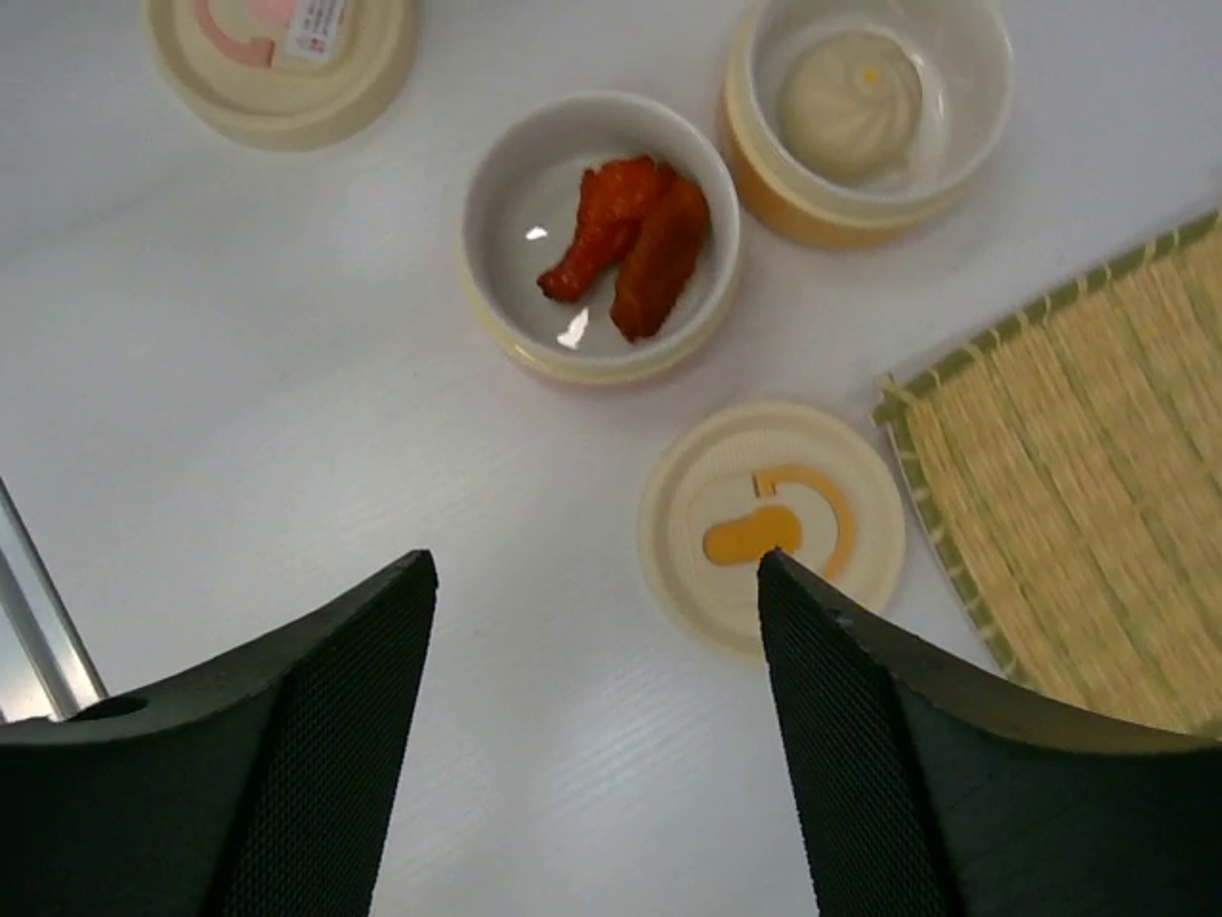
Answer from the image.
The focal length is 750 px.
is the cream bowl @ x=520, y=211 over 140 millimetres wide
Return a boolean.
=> False
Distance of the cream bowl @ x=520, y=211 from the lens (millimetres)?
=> Roughly 318 millimetres
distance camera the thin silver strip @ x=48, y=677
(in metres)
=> Roughly 0.325 metres
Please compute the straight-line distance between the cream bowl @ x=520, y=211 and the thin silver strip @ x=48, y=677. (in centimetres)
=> Roughly 29.0 centimetres
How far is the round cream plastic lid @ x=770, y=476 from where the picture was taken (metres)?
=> Roughly 0.324 metres
